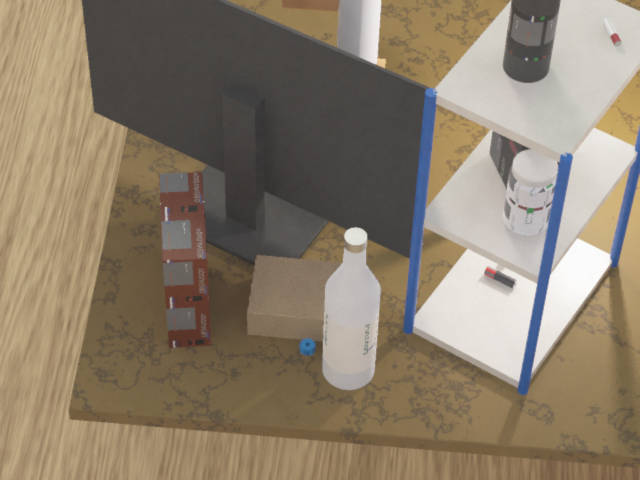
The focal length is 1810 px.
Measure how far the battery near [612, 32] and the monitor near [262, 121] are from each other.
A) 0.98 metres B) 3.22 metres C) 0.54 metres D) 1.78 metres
C
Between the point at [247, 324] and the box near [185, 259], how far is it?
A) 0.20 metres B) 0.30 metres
A
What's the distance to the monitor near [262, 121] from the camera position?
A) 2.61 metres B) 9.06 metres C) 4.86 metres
A
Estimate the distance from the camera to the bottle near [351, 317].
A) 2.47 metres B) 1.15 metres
A
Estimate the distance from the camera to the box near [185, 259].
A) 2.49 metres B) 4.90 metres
A
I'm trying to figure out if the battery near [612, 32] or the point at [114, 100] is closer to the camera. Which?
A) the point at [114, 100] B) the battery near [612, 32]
B
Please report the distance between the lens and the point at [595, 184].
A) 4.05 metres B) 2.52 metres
B
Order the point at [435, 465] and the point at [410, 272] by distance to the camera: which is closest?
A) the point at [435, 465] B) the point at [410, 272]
B
